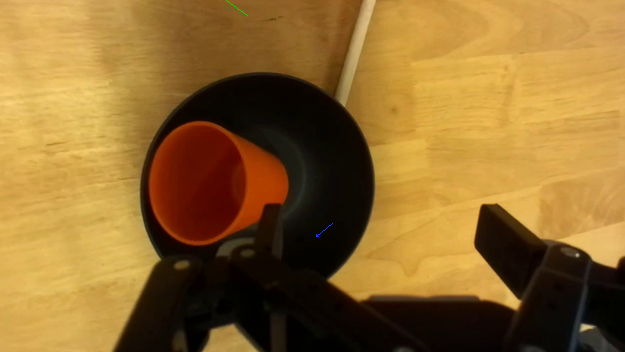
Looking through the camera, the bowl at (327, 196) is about 33.2 centimetres away.
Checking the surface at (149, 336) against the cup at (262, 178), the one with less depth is the surface at (149, 336).
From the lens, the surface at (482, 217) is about 15.8 centimetres away.
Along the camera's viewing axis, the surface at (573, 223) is 46.8 centimetres out.
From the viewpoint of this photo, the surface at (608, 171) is 47.3 centimetres away.
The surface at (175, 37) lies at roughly 28.8 centimetres from the camera.
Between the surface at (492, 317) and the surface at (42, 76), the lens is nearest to the surface at (492, 317).
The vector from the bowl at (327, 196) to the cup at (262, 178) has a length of 9.6 centimetres.
